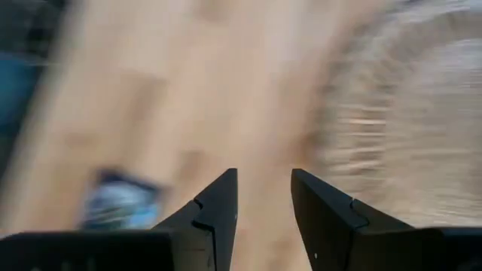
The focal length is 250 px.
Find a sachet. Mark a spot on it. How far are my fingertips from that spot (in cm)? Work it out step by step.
Where the fingertips would meet: pixel (270, 179), depth ≈ 10.9 cm
Sachet: pixel (120, 203), depth ≈ 22.7 cm
Ahead = object depth - fingertip depth = 22.7 - 10.9 = 11.8 cm
Right of the fingertips ≈ -12.6 cm
Down from the fingertips ≈ 4.2 cm
Straight-line distance = sqrt(ahead^2 + right^2 + down^2) = sqrt(11.8^2 + (-12.6)^2 + 4.2^2) = 17.8 cm
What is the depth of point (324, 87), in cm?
25.8
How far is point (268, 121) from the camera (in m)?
0.25
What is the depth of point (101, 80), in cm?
22.7
